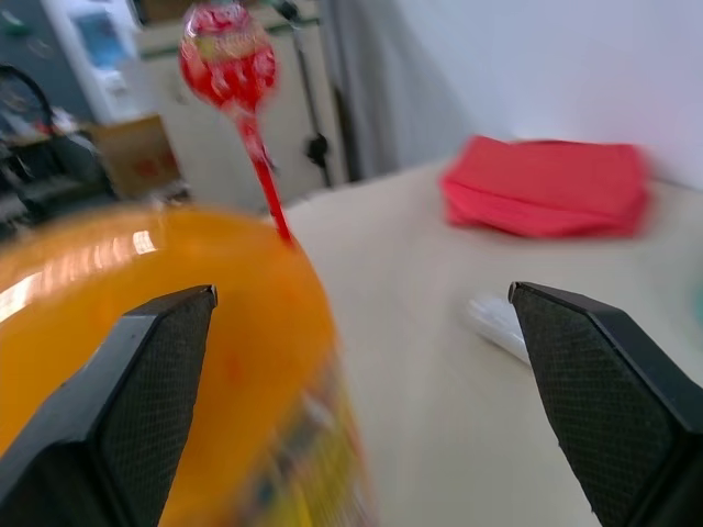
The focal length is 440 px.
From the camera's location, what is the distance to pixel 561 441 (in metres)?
0.081

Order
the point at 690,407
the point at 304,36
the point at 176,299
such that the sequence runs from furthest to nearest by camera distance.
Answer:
the point at 304,36, the point at 176,299, the point at 690,407

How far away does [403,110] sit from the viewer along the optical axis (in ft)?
3.342

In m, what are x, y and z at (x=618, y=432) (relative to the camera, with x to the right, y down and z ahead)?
(0.042, 0.027, 0.065)

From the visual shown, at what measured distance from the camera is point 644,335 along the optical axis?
69 mm

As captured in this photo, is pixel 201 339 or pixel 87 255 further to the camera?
pixel 87 255

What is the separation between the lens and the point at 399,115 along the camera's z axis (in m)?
1.043

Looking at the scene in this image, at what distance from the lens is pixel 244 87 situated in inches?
4.96

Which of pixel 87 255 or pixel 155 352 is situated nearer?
pixel 155 352

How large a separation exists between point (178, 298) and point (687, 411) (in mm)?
87

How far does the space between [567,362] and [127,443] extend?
0.248 feet

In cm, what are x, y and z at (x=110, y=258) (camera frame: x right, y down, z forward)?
(-6.8, 0.0, 12.6)

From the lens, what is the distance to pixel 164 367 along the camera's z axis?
0.074 meters

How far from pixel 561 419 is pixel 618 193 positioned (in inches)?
19.05

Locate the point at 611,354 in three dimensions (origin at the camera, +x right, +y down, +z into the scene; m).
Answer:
(0.042, 0.015, 0.067)

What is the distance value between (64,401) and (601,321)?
0.276 ft

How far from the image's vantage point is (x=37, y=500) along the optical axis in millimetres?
52

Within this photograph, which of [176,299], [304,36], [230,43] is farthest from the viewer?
[304,36]

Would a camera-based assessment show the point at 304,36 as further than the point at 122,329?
Yes

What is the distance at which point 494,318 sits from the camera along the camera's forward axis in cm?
35.0

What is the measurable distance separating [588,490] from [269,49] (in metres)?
0.132

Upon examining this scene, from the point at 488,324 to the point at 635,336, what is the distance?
0.975ft

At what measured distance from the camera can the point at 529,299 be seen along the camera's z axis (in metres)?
0.096
